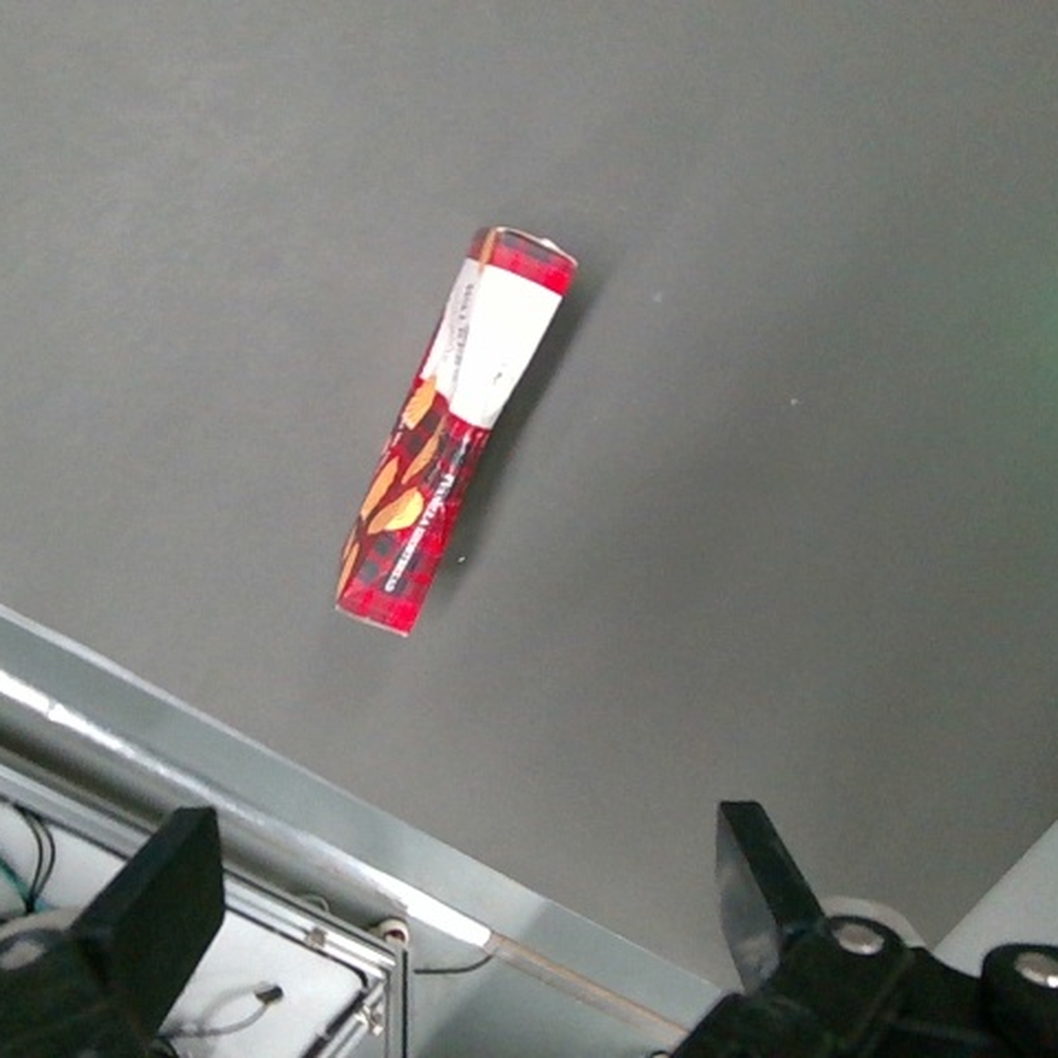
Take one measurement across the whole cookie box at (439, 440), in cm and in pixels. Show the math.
Real span ≈ 20.3 cm
Edges: (359, 618), (533, 237)
Span in the image = √((533 − 359)² + (618 − 237)²) = 419 px
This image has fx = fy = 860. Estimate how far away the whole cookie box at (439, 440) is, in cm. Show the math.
Depth = focal length × real span ÷ span in the image = 860 × 20.3 ÷ 419 = 41.7 cm
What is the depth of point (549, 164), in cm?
48.7
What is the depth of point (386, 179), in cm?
47.8
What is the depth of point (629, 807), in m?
0.619
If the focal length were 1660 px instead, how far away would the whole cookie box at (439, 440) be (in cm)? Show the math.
Depth = focal length × real span ÷ span in the image = 1660 × 20.3 ÷ 419 = 80.4 cm
